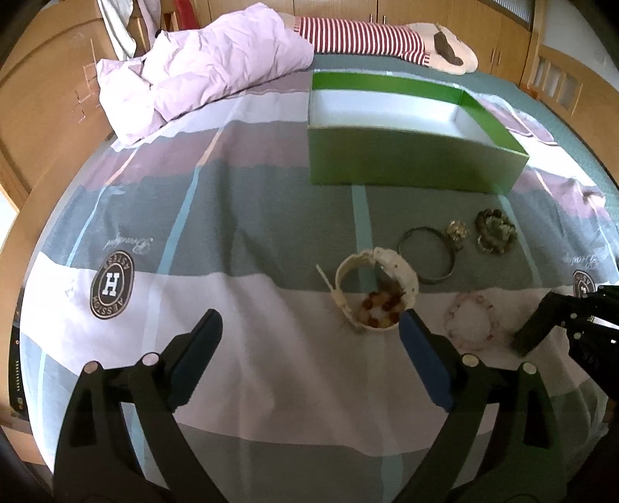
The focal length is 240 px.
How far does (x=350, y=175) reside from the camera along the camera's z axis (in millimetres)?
239

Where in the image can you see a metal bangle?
[427,254]

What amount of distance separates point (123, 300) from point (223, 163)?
0.661 ft

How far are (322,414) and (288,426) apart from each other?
25 millimetres

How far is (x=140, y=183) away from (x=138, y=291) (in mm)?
188

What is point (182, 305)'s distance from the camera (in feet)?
0.590

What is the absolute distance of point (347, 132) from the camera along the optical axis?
195 millimetres

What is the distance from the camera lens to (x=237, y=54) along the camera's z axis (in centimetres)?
38.1

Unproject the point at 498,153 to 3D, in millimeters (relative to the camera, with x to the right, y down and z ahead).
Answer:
(209, -102, 186)

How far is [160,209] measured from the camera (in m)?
0.246

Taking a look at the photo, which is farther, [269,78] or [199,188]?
[269,78]

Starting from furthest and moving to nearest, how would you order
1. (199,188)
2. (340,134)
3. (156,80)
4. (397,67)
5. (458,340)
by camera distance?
(397,67) → (156,80) → (199,188) → (340,134) → (458,340)

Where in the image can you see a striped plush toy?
[367, 37]

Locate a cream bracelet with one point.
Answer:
(377, 294)

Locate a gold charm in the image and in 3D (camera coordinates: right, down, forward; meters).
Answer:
(459, 231), at (0.145, -0.013, 0.198)

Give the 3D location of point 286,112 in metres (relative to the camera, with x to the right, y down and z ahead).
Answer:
(-0.040, -0.228, 0.361)

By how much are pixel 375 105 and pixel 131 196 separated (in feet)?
1.335

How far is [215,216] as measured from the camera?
23.2 cm

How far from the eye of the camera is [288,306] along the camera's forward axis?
0.578 ft

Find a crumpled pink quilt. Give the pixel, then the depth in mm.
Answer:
(201, 73), 359 mm

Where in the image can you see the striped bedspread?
[193, 216]

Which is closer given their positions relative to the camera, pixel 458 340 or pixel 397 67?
pixel 458 340

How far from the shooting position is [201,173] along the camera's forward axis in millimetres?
273
